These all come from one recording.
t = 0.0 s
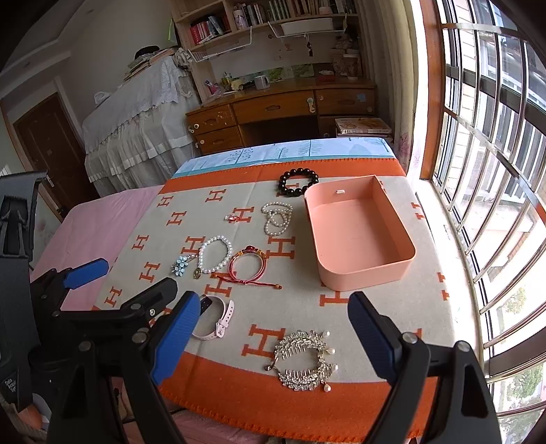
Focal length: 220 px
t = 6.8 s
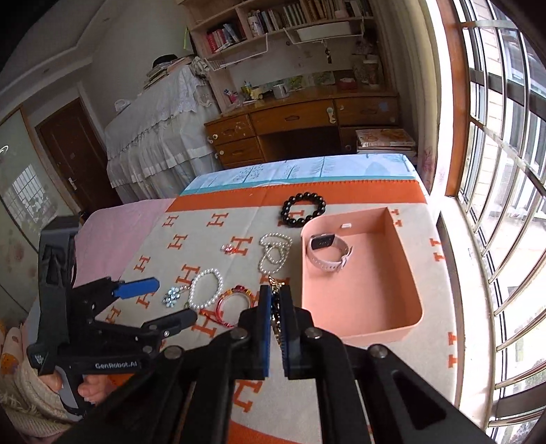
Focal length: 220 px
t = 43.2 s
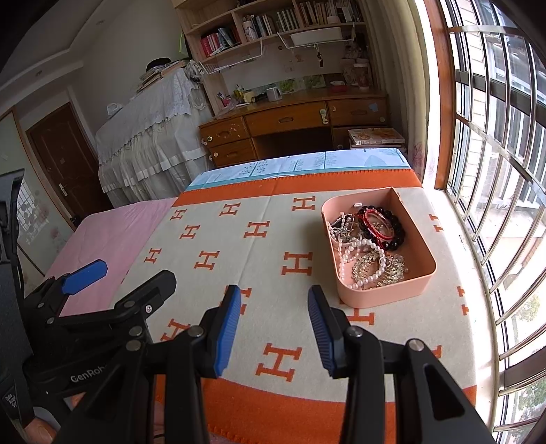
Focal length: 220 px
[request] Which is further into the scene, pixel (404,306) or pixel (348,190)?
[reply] pixel (348,190)
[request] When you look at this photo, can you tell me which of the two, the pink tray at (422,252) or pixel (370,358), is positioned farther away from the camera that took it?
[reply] pink tray at (422,252)
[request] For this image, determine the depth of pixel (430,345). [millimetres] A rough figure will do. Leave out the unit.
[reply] 166
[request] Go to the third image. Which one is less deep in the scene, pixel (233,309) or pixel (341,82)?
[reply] pixel (233,309)
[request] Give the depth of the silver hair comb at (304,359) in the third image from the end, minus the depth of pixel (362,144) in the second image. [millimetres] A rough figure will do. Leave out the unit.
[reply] -568
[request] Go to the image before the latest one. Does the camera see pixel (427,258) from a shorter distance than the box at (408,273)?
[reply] nope
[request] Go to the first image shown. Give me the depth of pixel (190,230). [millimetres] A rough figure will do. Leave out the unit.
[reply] 425
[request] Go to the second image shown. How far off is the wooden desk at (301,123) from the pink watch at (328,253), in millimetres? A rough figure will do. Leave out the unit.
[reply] 991
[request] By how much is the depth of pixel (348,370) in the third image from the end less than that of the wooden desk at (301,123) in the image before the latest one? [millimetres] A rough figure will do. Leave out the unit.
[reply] 910
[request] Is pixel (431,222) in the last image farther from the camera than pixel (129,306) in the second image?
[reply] nope
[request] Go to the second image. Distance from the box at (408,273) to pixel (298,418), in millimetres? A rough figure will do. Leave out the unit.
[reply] 203
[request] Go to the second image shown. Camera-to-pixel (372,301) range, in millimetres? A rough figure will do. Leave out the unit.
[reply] 232
